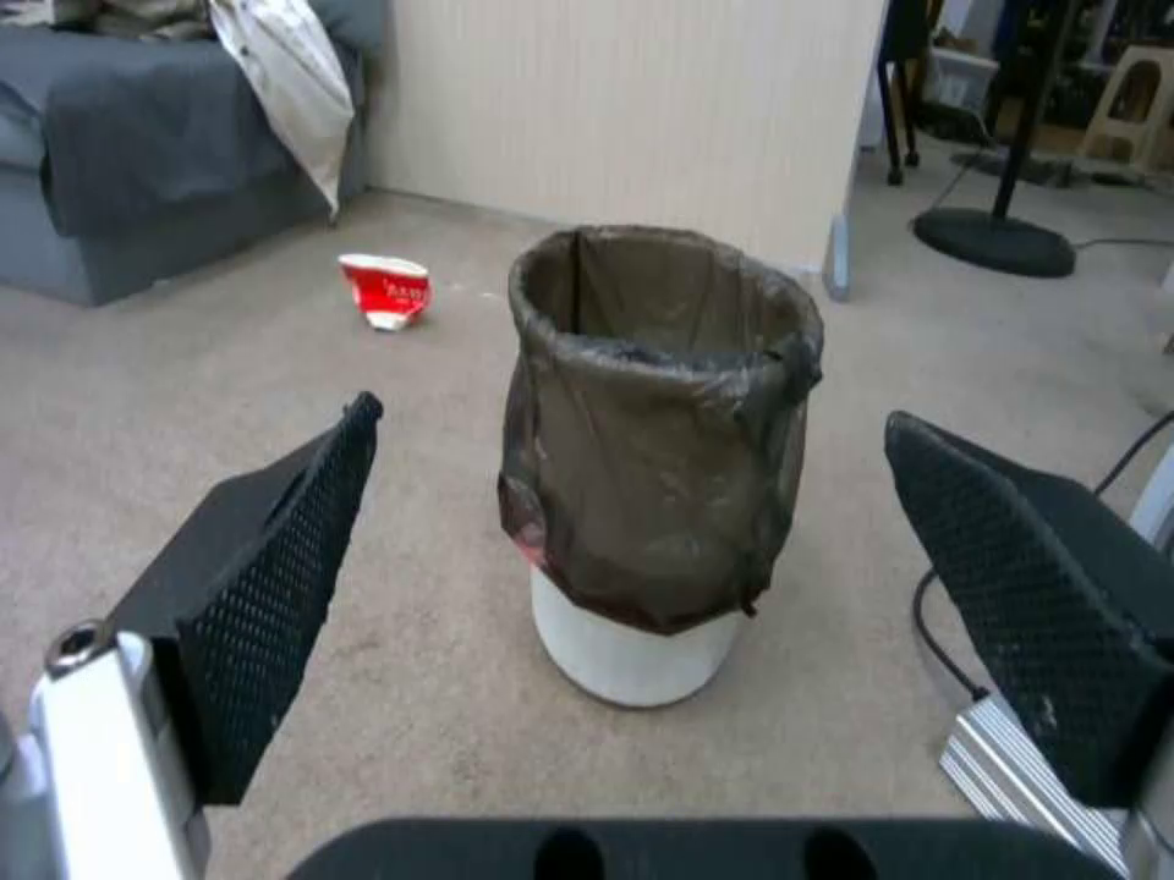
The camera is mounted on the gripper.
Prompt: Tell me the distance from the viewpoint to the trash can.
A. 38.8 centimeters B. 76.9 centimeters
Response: A

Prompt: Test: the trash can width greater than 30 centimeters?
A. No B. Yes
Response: A

